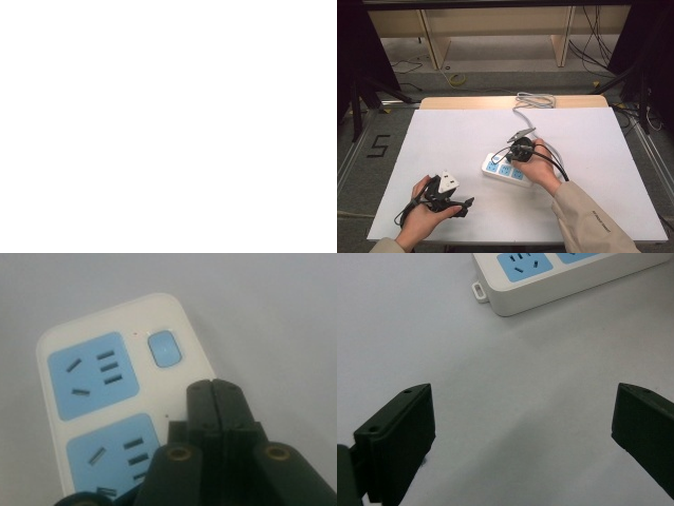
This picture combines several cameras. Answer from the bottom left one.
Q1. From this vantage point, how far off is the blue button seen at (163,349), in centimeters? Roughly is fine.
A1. Approximately 13 centimeters.

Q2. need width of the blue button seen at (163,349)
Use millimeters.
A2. Roughly 12 millimeters.

